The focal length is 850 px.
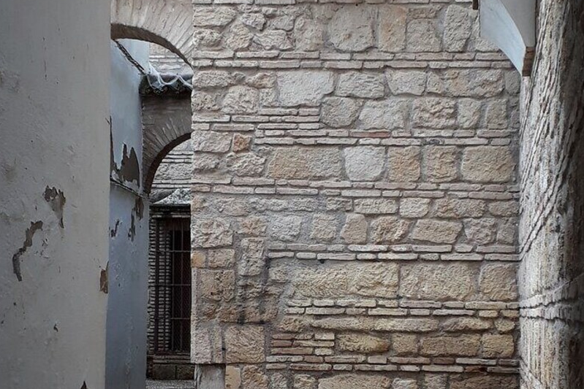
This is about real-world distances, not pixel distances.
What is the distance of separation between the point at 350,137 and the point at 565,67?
112 inches

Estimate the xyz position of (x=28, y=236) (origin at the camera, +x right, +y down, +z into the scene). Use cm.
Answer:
(-57, 9, 184)

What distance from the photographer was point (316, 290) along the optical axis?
5.21 m

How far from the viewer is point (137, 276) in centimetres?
1024

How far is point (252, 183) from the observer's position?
209 inches

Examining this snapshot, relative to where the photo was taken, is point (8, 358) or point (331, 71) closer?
point (8, 358)

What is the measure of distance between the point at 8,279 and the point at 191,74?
9.00 m

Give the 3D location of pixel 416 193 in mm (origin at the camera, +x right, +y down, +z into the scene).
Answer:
(769, -5, 5241)

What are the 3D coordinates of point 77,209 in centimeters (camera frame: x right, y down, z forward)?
(-54, 4, 215)

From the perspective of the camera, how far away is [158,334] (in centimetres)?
1340

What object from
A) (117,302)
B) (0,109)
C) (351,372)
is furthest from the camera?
(117,302)

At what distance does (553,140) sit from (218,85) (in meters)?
2.87

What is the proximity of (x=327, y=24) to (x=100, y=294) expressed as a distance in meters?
3.46

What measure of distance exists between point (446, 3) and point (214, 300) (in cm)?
237

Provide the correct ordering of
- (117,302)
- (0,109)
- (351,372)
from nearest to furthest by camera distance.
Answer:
(0,109), (351,372), (117,302)

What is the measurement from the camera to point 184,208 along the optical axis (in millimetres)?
13064

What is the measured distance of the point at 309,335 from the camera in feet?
17.0

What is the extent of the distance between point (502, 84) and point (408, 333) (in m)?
1.66

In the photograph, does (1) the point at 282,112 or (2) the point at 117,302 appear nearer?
(1) the point at 282,112

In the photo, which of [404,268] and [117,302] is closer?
[404,268]

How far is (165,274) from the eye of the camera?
13390 millimetres

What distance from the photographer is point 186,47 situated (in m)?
7.12

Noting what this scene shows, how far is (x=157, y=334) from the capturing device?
13.4 m
